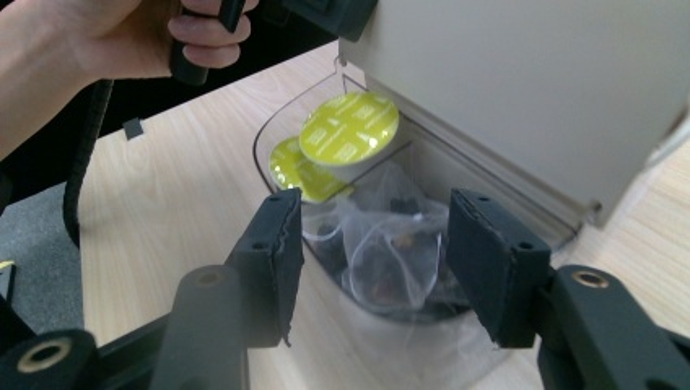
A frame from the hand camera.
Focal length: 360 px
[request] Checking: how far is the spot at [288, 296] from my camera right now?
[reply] ~8.2 cm
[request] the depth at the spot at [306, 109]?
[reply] ~20.9 cm
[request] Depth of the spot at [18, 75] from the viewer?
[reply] ~20.9 cm
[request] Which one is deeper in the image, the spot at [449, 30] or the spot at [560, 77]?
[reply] the spot at [449, 30]
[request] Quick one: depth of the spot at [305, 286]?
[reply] ~25.3 cm
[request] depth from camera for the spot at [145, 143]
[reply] ~42.1 cm
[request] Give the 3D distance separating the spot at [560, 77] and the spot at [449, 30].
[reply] ~4.8 cm
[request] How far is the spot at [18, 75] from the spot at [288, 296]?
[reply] ~24.0 cm
